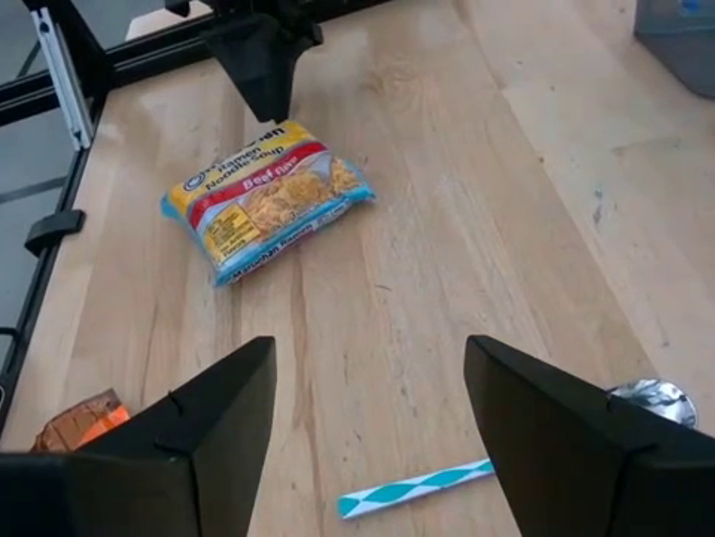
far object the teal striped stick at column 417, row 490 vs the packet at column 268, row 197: packet
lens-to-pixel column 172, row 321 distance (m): 0.350
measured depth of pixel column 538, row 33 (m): 0.455
